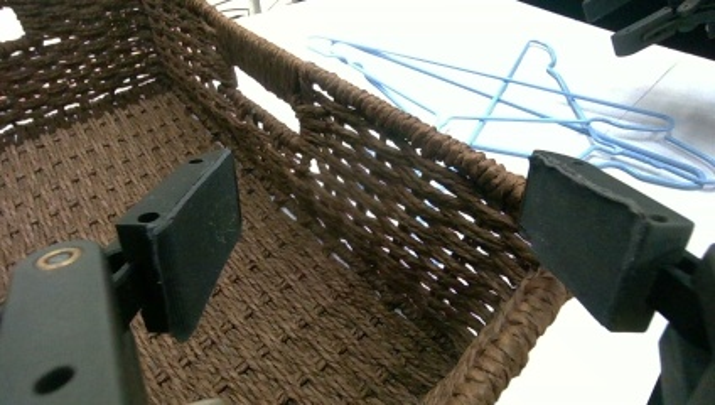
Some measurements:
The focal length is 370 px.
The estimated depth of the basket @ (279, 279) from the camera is 22.4 cm.
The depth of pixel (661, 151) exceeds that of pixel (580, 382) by 14.4 cm.
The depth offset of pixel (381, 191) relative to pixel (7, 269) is -4.1 cm.
